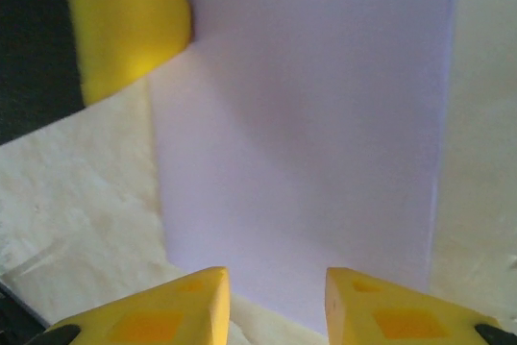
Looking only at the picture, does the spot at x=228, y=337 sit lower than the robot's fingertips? Yes.
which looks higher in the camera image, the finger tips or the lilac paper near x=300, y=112 In the camera image, the lilac paper near x=300, y=112 appears higher than the finger tips.
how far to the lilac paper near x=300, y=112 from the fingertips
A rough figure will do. The lilac paper near x=300, y=112 is 4 cm away.
